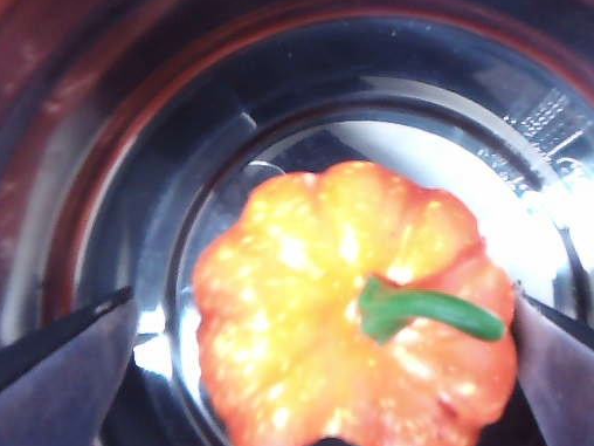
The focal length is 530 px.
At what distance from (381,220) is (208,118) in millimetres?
79

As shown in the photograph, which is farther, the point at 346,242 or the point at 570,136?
the point at 570,136

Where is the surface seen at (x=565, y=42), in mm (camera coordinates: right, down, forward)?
(70, -47, 133)

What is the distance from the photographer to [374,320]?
0.091 meters

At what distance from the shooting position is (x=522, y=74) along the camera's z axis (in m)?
0.145

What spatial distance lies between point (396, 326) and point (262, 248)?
0.031 metres

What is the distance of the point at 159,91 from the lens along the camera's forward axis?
0.491 feet

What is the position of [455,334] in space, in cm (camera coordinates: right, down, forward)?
(2.8, 2.0, 9.5)

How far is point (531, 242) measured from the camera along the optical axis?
0.522 ft

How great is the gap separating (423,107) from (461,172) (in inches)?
0.94

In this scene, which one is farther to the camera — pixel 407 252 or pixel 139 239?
pixel 139 239

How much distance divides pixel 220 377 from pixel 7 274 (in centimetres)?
6.8

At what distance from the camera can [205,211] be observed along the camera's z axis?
168mm

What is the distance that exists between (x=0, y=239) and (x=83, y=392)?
6.1cm

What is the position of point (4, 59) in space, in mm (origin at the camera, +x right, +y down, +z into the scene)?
(-61, -34, 112)

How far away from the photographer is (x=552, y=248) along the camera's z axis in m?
0.159

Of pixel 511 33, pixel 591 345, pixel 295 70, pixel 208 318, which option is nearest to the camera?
pixel 591 345

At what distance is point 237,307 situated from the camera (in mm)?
102

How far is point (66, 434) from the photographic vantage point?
0.083 metres

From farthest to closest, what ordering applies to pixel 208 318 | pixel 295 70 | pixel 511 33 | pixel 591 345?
1. pixel 295 70
2. pixel 511 33
3. pixel 208 318
4. pixel 591 345

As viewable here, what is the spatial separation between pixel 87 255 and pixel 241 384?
75 mm

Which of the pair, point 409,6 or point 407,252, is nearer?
point 407,252

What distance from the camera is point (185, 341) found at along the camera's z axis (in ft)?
0.504
